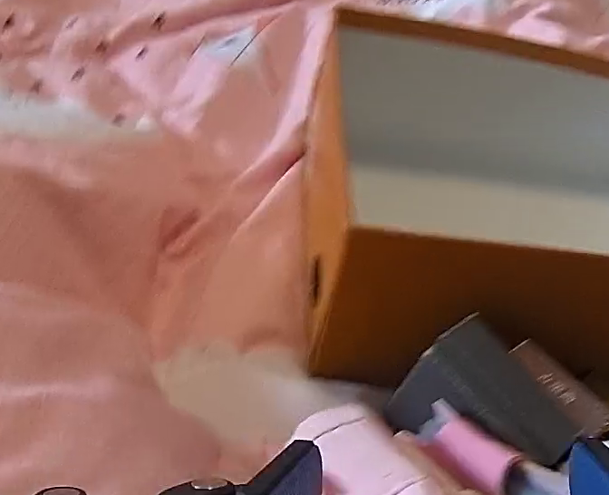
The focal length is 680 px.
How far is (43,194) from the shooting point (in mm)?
305

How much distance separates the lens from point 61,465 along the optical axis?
7.32 inches

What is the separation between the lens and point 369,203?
43.7 centimetres

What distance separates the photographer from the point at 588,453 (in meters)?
0.112

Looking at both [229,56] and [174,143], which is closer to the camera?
[174,143]

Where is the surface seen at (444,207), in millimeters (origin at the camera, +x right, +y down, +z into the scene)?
(93, -27, 442)

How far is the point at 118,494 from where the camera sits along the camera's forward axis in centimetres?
18.5

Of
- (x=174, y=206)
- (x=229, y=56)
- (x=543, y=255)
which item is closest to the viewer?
(x=543, y=255)

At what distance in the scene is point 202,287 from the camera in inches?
14.92

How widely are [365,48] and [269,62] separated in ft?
0.451

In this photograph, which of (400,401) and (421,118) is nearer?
(400,401)

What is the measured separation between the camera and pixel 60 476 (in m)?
0.182

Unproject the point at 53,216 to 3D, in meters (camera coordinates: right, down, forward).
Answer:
(-0.121, -0.016, 0.306)

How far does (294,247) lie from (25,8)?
0.371m

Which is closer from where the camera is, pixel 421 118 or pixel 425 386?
pixel 425 386

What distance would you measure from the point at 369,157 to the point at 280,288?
14.8 centimetres

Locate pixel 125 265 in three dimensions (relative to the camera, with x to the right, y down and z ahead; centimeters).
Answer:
(-9.6, 0.9, 34.9)

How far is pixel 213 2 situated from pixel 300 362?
405 mm

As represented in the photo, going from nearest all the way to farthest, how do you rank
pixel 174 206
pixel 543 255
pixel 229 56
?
pixel 543 255
pixel 174 206
pixel 229 56

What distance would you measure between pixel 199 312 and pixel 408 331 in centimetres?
12.5

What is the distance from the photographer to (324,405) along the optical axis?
302 mm

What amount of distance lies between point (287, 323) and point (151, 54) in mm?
304

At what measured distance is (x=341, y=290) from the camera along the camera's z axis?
277mm
